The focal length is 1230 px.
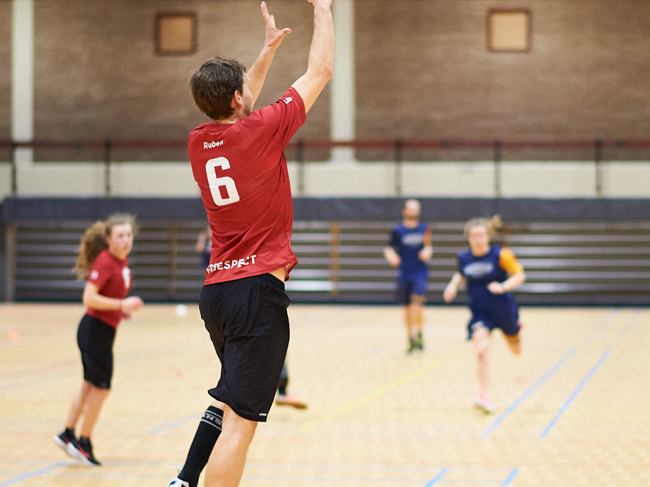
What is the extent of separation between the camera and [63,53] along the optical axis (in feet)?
104

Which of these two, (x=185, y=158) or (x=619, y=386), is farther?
(x=185, y=158)

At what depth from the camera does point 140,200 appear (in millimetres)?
30235

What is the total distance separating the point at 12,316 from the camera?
2723 centimetres

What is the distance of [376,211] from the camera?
29320 millimetres

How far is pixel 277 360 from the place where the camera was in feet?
16.0

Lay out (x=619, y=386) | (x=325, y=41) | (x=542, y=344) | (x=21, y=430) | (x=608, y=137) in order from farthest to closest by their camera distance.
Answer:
(x=608, y=137)
(x=542, y=344)
(x=619, y=386)
(x=21, y=430)
(x=325, y=41)

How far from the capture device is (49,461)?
9843 mm

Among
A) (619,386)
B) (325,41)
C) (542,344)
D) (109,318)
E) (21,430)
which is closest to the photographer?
(325,41)

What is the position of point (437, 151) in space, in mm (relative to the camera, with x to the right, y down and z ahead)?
(2748, -2240, 29993)

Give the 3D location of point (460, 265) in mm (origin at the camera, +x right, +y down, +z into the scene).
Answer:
(1436, 237, 13023)

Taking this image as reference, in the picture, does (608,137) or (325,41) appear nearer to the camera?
(325,41)

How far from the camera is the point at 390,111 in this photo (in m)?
30.3

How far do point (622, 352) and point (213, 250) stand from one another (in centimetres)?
1474

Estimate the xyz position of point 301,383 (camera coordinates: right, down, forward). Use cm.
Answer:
(-28, 171, 1503)

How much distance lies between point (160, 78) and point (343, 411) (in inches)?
788

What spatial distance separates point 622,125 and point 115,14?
1292 centimetres

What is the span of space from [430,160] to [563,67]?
3917mm

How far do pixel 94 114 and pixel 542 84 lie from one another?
37.0ft

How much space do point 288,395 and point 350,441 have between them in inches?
126

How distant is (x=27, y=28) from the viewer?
3180 cm

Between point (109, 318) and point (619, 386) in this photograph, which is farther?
point (619, 386)

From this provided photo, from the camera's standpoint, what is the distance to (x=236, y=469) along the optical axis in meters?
4.87
